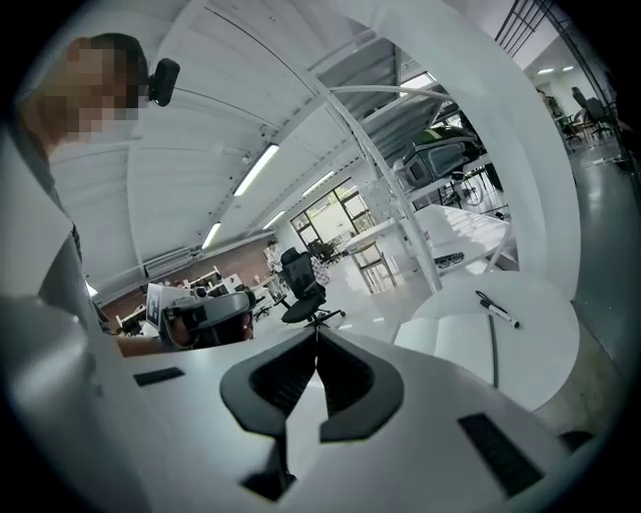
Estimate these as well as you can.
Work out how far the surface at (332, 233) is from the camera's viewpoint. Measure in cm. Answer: 440.5 centimetres
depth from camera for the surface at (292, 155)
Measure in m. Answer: 2.974 metres
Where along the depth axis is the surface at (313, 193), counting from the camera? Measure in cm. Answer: 439.2 centimetres
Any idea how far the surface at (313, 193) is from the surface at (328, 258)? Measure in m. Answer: 1.986 metres
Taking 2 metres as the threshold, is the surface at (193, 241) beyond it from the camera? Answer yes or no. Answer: Yes
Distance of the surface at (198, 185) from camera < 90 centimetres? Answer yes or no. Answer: No
